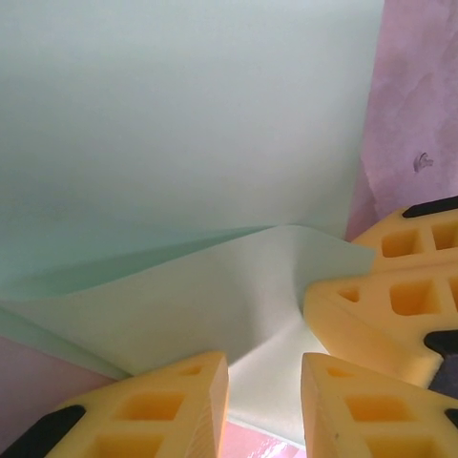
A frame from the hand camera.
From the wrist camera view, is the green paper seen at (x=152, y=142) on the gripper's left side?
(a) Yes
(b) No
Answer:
(a)
